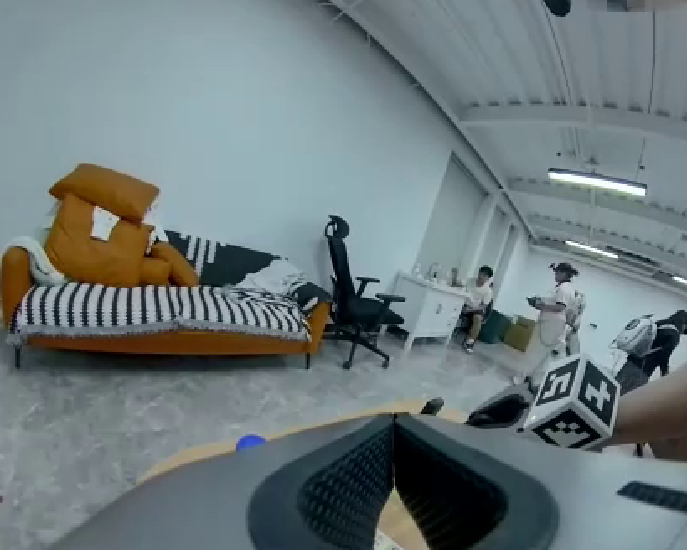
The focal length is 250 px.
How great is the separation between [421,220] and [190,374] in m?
2.665

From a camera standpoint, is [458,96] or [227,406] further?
[458,96]

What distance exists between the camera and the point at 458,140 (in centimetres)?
286.7

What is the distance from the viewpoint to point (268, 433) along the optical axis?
1040 millimetres

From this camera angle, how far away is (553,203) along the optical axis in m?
3.471

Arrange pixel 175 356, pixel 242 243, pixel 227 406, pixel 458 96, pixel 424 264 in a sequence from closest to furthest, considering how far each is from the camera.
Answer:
pixel 227 406 < pixel 175 356 < pixel 242 243 < pixel 458 96 < pixel 424 264

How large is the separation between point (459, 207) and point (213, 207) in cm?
317.5

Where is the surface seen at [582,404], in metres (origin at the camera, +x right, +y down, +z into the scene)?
(0.206, 0.115, 0.146)

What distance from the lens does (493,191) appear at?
3709 millimetres

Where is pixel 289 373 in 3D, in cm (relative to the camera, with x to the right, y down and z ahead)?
(-36.6, 63.0, 158.9)

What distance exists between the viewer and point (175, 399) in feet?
3.409

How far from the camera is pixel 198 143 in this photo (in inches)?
58.75

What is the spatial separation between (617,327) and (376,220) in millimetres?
5290

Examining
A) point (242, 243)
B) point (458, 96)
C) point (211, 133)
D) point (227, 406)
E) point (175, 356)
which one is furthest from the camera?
point (458, 96)

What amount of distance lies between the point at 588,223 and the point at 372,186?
4368mm

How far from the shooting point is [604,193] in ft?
7.875

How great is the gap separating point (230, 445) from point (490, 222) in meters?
4.506

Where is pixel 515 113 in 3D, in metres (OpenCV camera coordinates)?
(1.659, -1.695, 1.976)

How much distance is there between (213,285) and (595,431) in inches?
73.45

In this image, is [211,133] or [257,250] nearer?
[211,133]

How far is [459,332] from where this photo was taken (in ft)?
12.399

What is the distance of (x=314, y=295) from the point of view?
5.259 feet

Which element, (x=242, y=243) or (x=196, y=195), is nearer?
(x=196, y=195)
